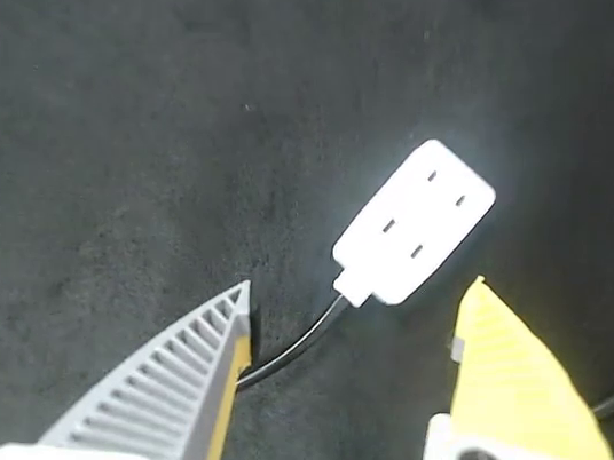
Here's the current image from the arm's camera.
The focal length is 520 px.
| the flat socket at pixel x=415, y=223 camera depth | 168 mm |
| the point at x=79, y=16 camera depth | 186 mm |
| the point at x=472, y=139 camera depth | 187 mm |
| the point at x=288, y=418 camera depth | 188 mm |
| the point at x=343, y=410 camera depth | 188 mm |
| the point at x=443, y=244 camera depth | 168 mm |
